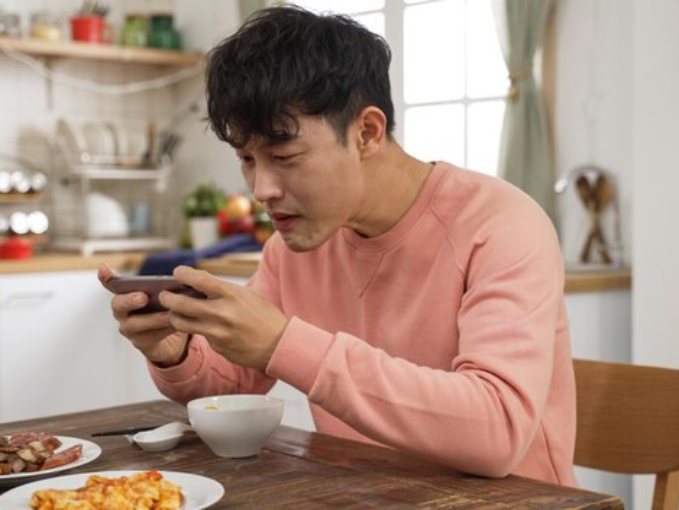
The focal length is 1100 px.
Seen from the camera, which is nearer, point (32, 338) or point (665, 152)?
point (665, 152)

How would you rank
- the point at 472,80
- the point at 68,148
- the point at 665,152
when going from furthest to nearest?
the point at 68,148, the point at 472,80, the point at 665,152

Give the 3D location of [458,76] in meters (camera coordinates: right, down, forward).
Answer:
(0.40, -0.60, 3.73)

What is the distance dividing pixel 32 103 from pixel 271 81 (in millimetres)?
3206

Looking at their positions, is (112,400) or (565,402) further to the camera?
(112,400)

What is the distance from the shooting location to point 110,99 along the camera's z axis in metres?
4.64

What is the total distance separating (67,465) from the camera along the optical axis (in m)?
1.30

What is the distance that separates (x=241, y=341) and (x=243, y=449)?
0.57 ft

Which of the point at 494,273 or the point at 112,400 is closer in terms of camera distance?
the point at 494,273

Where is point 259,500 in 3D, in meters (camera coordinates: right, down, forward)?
(-0.09, 0.26, 1.19)

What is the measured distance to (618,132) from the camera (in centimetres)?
320

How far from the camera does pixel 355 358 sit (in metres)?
1.30

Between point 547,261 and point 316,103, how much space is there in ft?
1.21

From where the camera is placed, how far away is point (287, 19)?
4.94ft

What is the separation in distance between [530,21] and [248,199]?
1.36 metres

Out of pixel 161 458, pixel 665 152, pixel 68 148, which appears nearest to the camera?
pixel 161 458

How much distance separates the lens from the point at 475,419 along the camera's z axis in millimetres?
1297

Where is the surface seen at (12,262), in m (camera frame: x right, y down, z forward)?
(-1.10, 0.03, 3.70)

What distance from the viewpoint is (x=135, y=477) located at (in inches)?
45.5

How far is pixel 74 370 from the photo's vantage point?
12.8 ft

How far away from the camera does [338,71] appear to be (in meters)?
1.47

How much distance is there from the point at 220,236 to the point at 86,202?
61 cm

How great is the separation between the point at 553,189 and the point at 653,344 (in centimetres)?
77
